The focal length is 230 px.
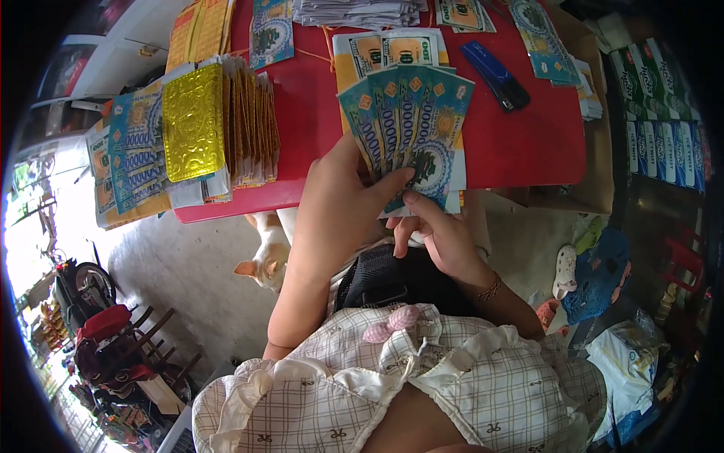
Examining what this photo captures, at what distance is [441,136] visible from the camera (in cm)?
20.4

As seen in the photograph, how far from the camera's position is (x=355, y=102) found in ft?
0.470

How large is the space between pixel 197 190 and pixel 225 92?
84 mm

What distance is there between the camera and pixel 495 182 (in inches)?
8.63

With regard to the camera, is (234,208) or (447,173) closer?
(447,173)

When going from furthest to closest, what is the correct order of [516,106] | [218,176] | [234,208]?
1. [234,208]
2. [516,106]
3. [218,176]

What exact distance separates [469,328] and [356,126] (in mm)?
205

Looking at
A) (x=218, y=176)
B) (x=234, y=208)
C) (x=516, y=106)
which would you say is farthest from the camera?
(x=234, y=208)

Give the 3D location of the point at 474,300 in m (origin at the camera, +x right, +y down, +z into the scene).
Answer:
(0.148, 0.091, 0.281)

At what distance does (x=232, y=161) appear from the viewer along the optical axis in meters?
0.162

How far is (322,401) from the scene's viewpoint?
15.6 centimetres

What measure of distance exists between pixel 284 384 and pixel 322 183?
184 mm

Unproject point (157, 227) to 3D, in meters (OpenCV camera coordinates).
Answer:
(-1.135, -0.030, 0.896)

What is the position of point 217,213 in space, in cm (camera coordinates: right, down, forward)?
(-20.0, -2.7, 27.1)

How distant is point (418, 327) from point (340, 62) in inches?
11.38

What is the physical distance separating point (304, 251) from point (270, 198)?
124 mm

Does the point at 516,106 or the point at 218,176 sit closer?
the point at 218,176

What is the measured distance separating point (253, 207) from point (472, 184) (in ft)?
0.839

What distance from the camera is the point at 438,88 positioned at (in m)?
0.167

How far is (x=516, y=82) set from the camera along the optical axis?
16.4cm

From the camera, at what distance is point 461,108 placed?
0.620ft

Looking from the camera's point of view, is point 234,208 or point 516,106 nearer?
point 516,106

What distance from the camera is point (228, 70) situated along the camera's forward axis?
0.132 meters
